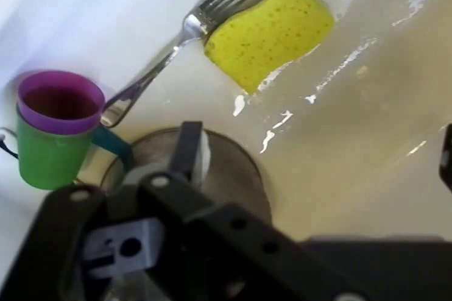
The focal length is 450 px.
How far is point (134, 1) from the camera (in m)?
0.427
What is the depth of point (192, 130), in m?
0.148
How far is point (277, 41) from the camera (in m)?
0.439
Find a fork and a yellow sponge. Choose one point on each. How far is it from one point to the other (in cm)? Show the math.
Fork: pixel (212, 11), depth ≈ 43.7 cm
Yellow sponge: pixel (278, 30), depth ≈ 43.4 cm
Offset in the image plane ≈ 6.6 cm
Depth offset = 43.7 - 43.4 = 0.3 cm
Total distance = √(offset in the image plane² + depth offset²) = √(6.6² + 0.3²) = 6.6 cm
